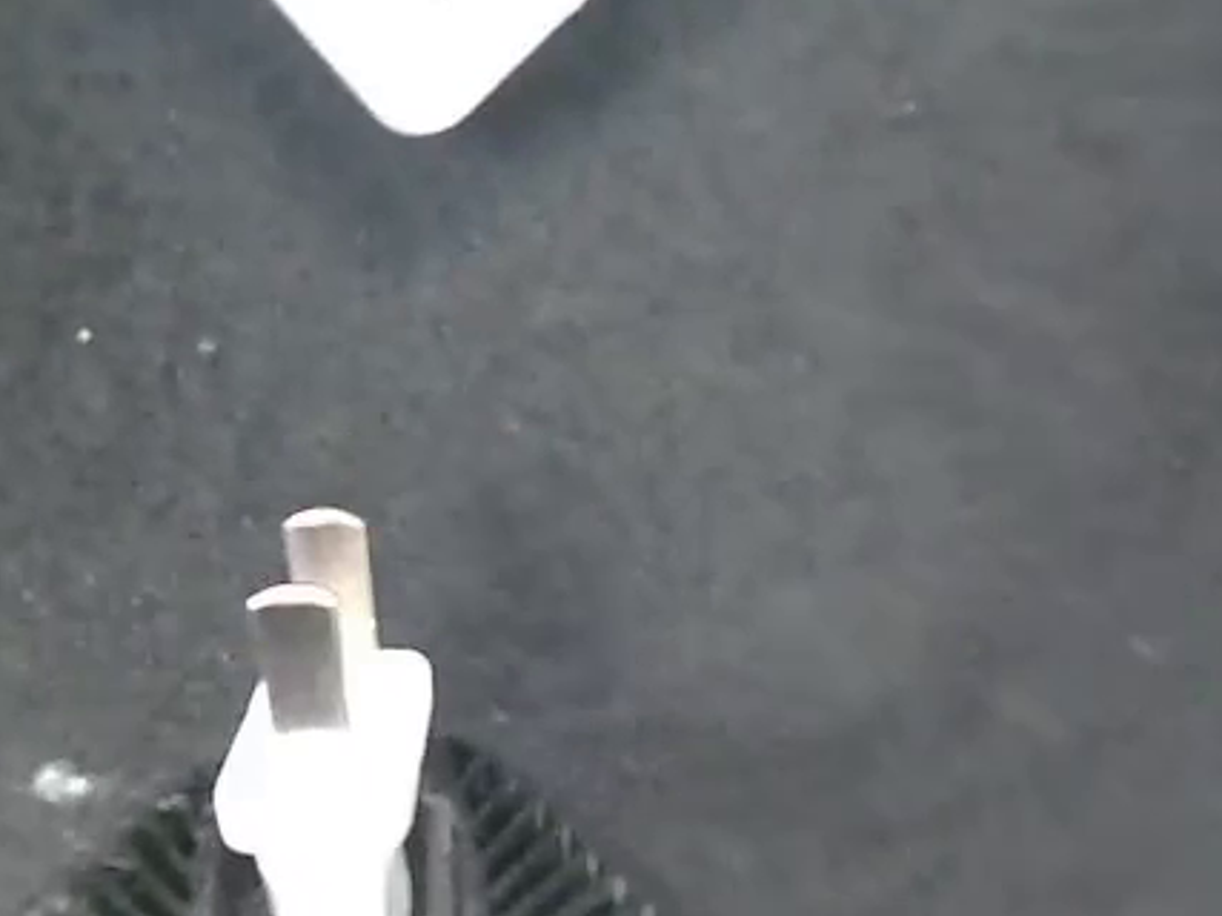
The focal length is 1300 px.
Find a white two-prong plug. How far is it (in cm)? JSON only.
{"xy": [324, 860], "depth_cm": 11.0}
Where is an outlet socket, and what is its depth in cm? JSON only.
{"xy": [430, 12], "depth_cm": 9.2}
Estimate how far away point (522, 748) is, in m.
0.141
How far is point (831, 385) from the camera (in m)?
0.125
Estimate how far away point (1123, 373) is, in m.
0.125
